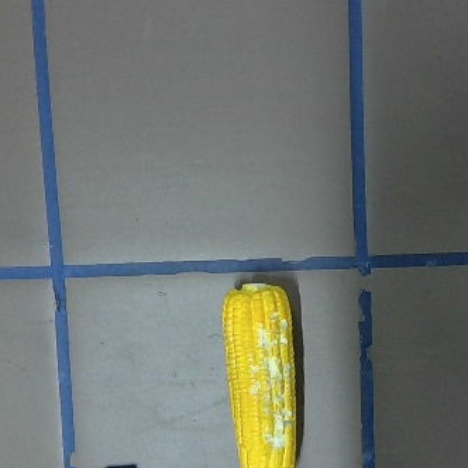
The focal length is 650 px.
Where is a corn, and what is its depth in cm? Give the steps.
Location: (255, 310)
Edge pixels: (232, 405), (295, 401)
Size in pixels = √((295 − 232)² + (405 − 401)²) = 63 px
Real size ≈ 4.7 cm
Depth = focal length × real size ÷ size in pixels = 650 × 4.7 ÷ 63 = 48.5 cm
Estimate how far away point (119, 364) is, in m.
0.524
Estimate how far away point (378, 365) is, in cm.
51.6
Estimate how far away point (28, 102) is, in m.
0.506
